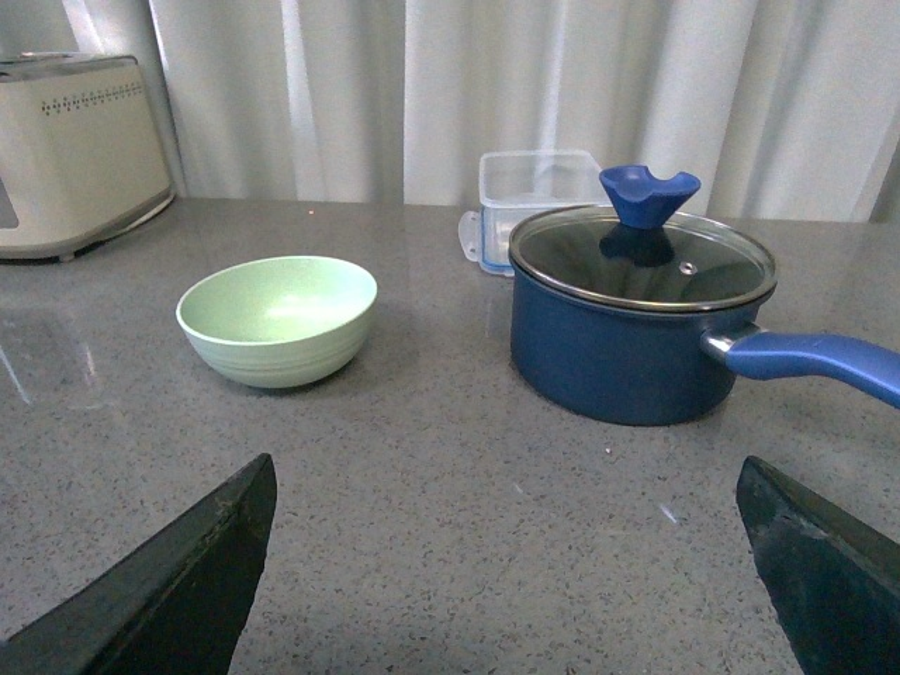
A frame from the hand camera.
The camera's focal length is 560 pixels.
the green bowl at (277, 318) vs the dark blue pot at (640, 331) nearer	the dark blue pot
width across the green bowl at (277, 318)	0.121 m
